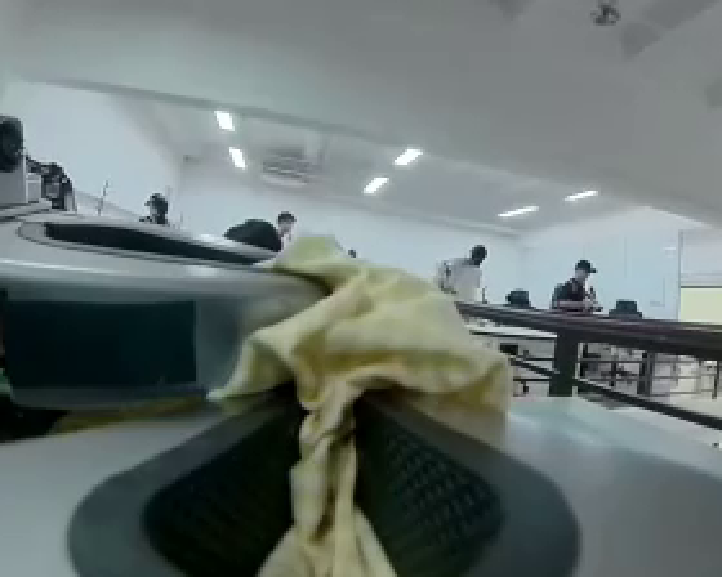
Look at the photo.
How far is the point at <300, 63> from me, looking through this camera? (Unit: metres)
Approximately 2.594 m.
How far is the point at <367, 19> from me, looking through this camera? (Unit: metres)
Approximately 2.639 m.
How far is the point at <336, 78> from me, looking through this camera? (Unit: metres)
Approximately 2.672 m.
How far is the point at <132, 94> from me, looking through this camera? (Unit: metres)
Approximately 2.439 m.
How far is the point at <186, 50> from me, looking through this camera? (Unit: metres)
Approximately 2.393 m.
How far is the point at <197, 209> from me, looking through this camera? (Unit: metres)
Approximately 4.756 m.
